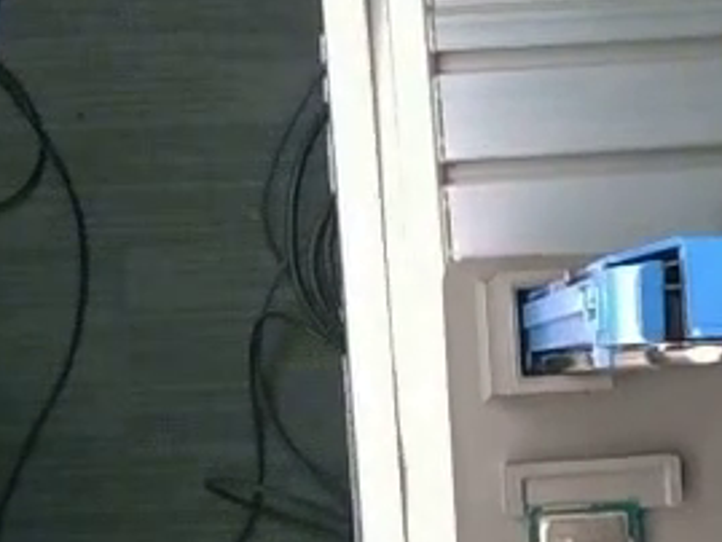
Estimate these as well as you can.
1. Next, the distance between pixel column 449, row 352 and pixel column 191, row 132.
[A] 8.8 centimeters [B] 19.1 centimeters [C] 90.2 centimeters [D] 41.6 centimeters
[C] 90.2 centimeters
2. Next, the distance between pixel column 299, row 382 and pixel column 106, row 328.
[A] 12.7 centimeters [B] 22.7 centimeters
[B] 22.7 centimeters
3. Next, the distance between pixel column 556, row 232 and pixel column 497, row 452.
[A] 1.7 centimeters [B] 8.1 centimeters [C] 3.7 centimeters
[B] 8.1 centimeters
